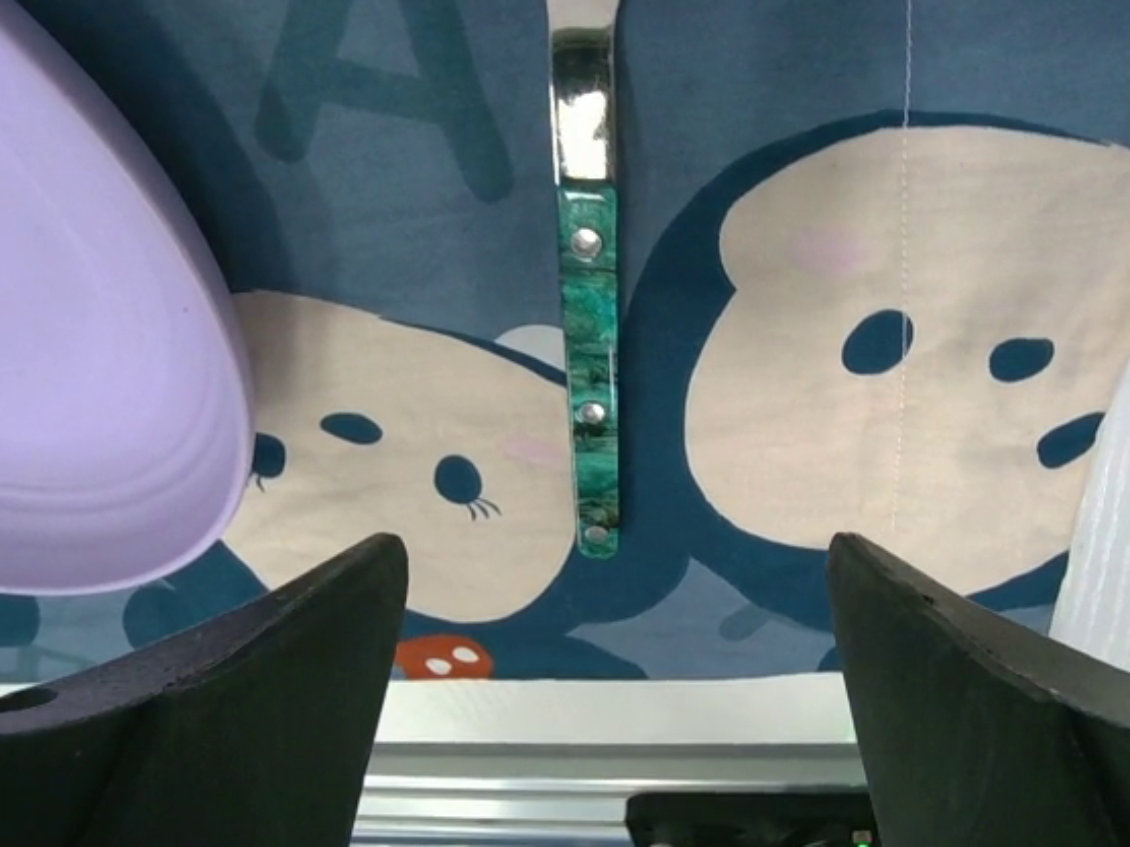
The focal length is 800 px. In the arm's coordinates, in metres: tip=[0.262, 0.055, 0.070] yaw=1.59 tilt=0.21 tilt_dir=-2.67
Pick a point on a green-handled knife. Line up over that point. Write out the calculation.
Green-handled knife: pixel (588, 309)
Going straight down, the gripper lands at: (637, 378)
Gap right in the picture ≈ -0.011 m
Gap up in the picture ≈ 0.022 m
Picture right, in the arm's axes = (cos(yaw), sin(yaw)) = (cos(1.59), sin(1.59)) = (-0.019, 1.000)
Picture up, in the arm's axes = (-sin(yaw), cos(yaw)) = (-1.000, -0.019)
Move = gap right × picture right + gap up × picture up = -0.011 × (-0.019, 1.000) + 0.022 × (-1.000, -0.019) = (-0.022, -0.011) m
New position = tip + move = (0.262, 0.055) + (-0.022, -0.011) = (0.240, 0.044) m
Distance to move = √((-0.022)² + (-0.011)²) = 0.025 m
Lined up already (within 0.02 m)? 0.025 ≥ 0.02, so no
